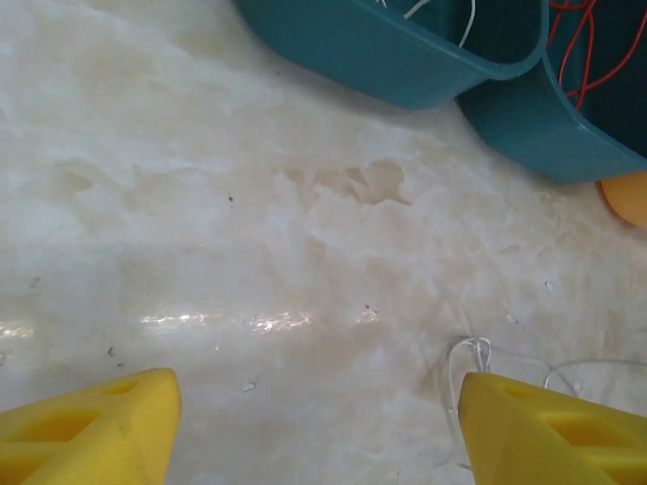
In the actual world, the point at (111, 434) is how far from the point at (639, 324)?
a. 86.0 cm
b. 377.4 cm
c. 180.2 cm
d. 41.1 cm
d
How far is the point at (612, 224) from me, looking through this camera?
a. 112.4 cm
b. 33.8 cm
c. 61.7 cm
b
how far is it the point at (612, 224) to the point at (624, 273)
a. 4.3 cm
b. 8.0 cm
a
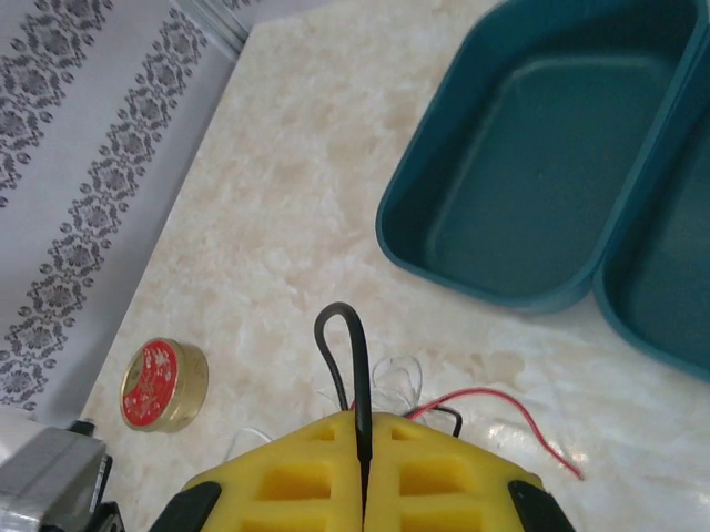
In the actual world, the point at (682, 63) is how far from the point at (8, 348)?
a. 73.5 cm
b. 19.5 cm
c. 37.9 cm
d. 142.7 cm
a
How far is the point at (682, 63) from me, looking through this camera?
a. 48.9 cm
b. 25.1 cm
b
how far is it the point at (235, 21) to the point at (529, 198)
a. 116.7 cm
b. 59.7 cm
b
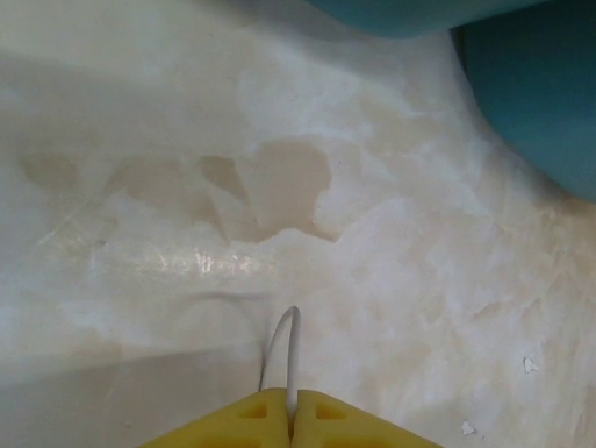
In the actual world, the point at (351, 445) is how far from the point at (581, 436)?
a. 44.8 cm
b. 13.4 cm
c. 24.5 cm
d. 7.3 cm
c
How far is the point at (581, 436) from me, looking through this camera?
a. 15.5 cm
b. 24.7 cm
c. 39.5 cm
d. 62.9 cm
b
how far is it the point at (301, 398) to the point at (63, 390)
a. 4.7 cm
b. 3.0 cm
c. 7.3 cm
a
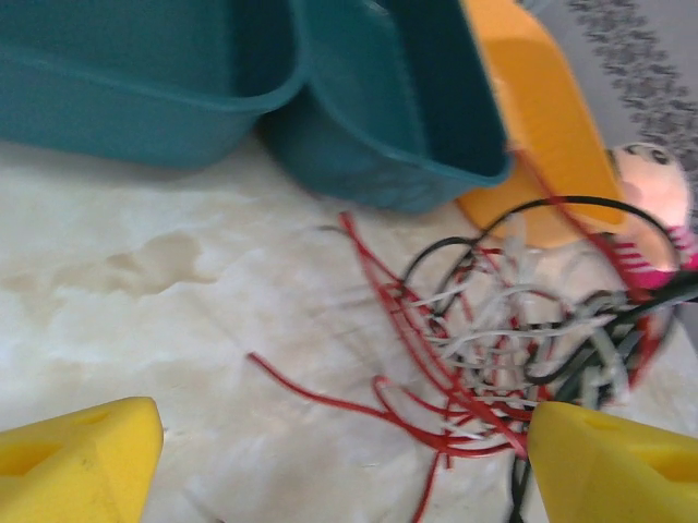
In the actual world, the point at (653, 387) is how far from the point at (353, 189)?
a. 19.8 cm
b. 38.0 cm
b
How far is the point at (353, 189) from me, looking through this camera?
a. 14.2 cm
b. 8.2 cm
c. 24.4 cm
c
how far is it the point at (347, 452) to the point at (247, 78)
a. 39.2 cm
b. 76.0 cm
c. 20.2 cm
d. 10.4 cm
c
